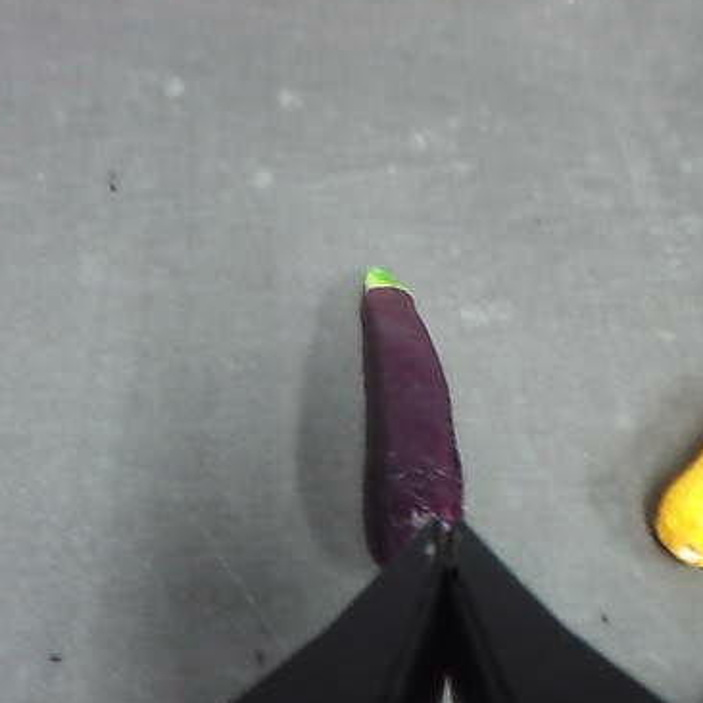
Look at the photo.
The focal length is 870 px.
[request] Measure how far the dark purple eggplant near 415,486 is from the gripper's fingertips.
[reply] 22.2 centimeters.
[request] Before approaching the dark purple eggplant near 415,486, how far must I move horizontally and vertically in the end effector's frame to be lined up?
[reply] Left: 1.2 centimeters and down: 9.5 centimeters.
